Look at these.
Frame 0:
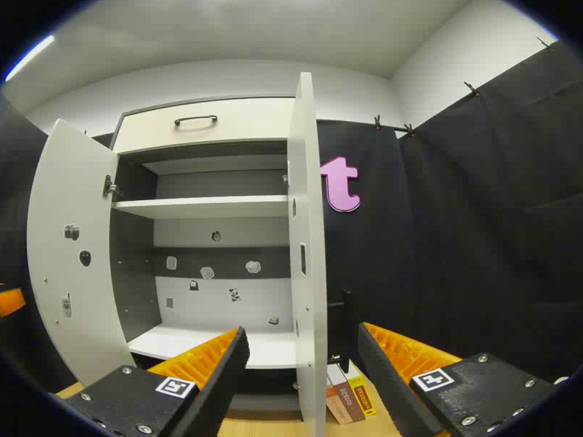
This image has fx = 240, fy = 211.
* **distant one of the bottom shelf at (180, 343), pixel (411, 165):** Pixel (411, 165)
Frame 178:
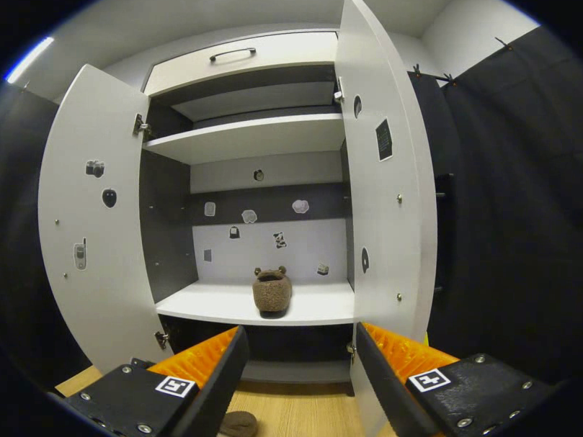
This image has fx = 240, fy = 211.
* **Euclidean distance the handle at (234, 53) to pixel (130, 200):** 18.7 inches
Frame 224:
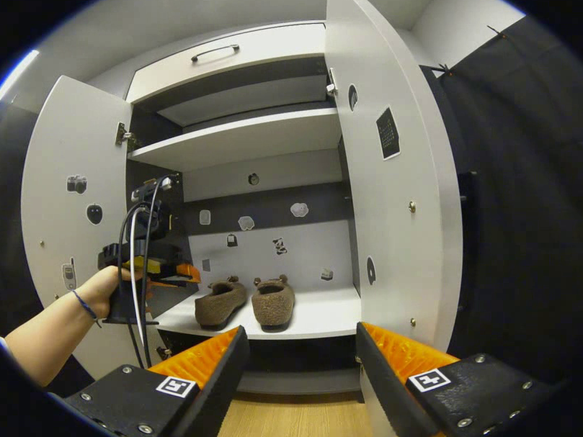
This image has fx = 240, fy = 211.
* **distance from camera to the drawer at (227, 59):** 15.1 inches
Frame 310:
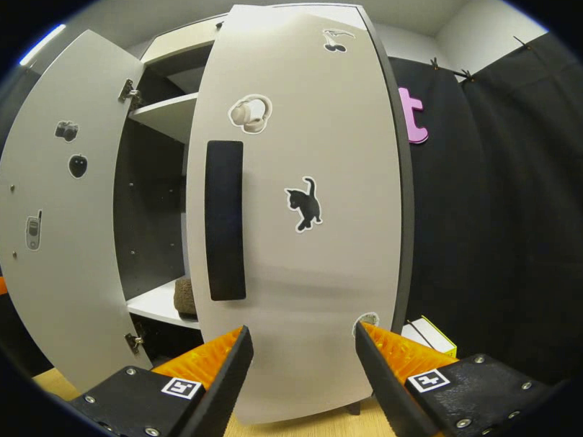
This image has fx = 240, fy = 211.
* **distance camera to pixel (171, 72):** 16.1 inches
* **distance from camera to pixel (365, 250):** 11.0 inches
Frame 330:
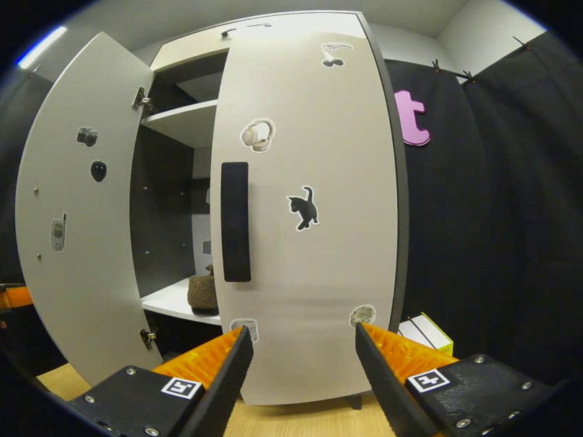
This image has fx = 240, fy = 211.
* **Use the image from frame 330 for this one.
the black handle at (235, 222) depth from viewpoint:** 11.2 inches
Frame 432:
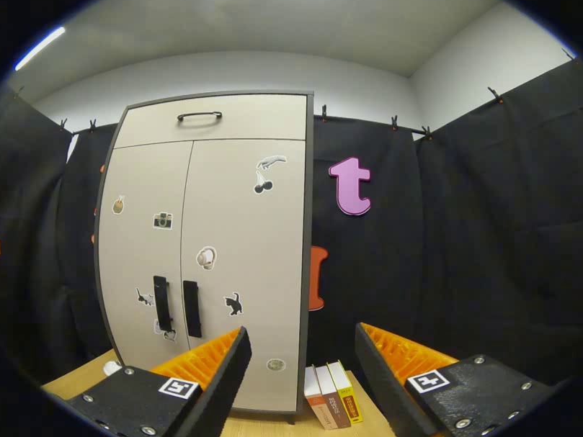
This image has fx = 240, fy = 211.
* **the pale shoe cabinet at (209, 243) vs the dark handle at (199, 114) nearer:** The pale shoe cabinet
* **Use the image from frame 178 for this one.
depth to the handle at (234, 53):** 16.8 inches
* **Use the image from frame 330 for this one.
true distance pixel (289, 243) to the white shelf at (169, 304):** 12.8 inches
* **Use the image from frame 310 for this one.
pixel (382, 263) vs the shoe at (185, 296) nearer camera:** Pixel (382, 263)
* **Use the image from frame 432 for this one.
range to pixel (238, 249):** 17.8 inches
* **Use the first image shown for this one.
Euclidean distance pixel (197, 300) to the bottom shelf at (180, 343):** 7.9 inches
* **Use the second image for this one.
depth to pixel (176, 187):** 25.0 inches
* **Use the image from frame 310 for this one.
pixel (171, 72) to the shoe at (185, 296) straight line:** 22.9 inches
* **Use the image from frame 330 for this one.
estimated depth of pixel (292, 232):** 12.2 inches
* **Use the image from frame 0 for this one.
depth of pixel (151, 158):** 21.8 inches
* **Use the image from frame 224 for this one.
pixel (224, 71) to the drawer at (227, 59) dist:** 1.6 inches
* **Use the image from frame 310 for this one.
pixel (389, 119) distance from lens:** 10.9 inches
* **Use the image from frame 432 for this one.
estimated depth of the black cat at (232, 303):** 17.1 inches
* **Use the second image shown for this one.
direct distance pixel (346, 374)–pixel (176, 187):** 30.0 inches
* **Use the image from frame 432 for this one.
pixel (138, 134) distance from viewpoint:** 20.0 inches
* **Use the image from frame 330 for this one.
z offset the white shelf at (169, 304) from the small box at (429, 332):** 2.2 inches
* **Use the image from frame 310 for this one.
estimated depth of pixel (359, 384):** 11.2 inches
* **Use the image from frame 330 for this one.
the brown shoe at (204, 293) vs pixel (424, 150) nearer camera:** The brown shoe at (204, 293)
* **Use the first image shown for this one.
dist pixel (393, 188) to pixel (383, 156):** 7.9 inches
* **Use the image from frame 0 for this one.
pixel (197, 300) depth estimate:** 28.0 inches
